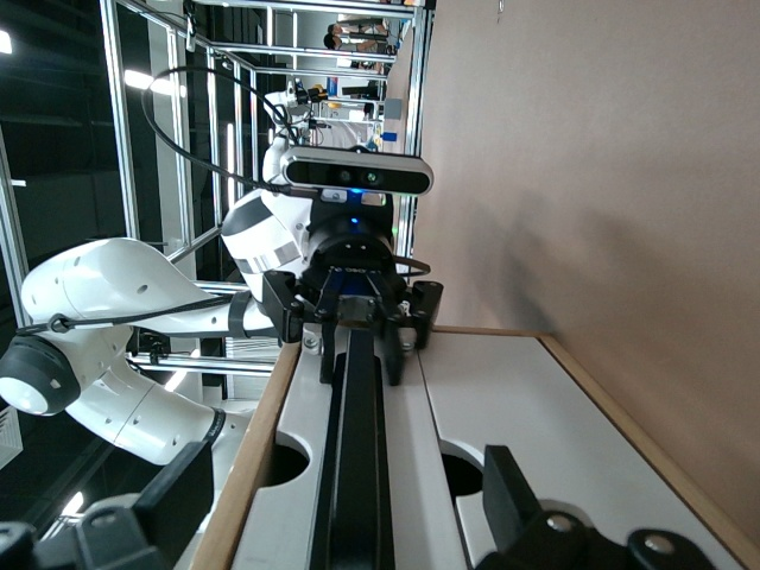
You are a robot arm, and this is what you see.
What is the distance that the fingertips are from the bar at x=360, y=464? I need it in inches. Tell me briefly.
The bar at x=360, y=464 is located 0.2 inches from the end effector's fingertips.
